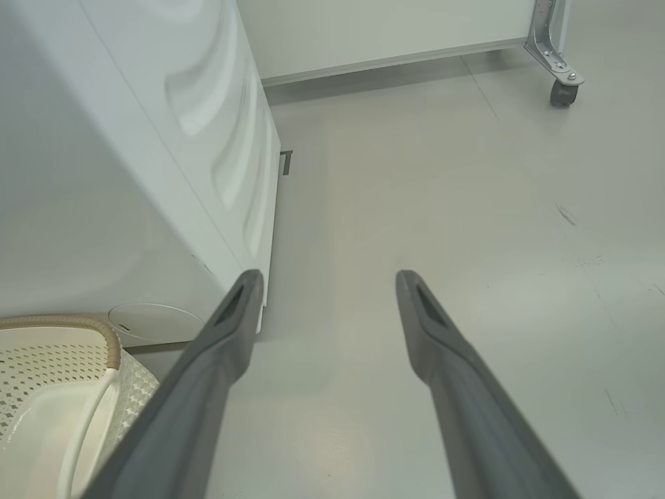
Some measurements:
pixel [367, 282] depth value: 50cm
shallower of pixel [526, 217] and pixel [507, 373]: pixel [507, 373]
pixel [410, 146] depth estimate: 71cm
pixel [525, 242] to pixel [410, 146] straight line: 31cm
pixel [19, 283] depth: 31cm
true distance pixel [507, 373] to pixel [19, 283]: 52cm
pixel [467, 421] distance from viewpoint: 6cm
